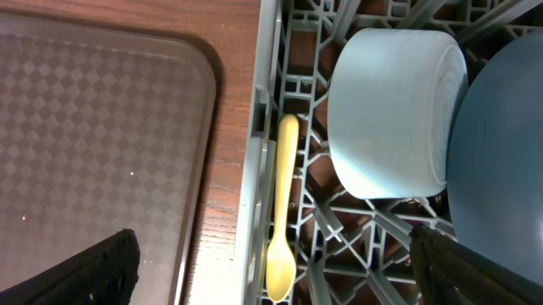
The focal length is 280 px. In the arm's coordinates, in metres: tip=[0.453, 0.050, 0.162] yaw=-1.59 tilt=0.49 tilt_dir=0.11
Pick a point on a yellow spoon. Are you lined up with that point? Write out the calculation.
Yellow spoon: at (282, 263)
Where the gripper would land: (280, 200)
Gap right in the picture: about 0.001 m
Gap up in the picture: about -0.054 m
Picture right, in the arm's axes = (cos(yaw), sin(yaw)) = (cos(-1.59), sin(-1.59)) = (-0.019, -1.000)
Picture up, in the arm's axes = (-sin(yaw), cos(yaw)) = (1.000, -0.019)
Move = gap right * picture right + gap up * picture up = 0.001 * (-0.019, -1.000) + (-0.054) * (1.000, -0.019) = (-0.054, 0.000) m
New position = tip + move = (0.453, 0.050) + (-0.054, 0.000) = (0.399, 0.050) m
Length of the move = sqrt((-0.054)^2 + 0.000^2) = 0.054 m
Lined up (within 0.02 m)? 0.054 >= 0.02, so no
